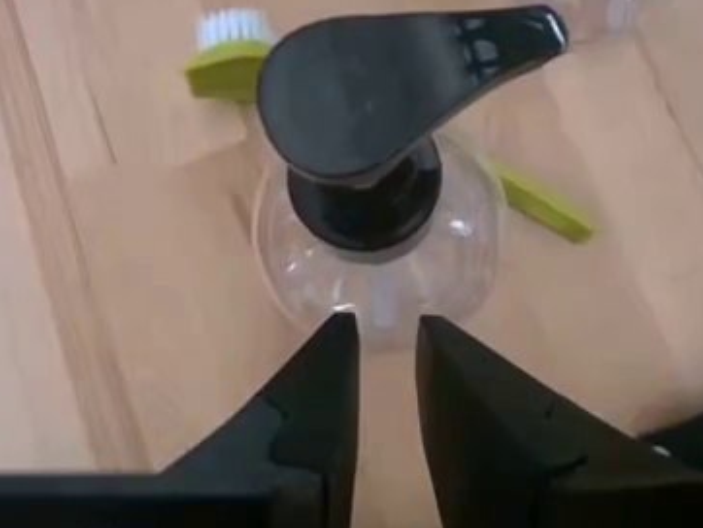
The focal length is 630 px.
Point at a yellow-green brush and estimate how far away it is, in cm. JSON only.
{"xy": [234, 30], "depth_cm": 28.1}
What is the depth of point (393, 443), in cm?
28.3
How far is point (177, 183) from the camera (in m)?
0.310
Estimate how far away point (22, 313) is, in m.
0.312
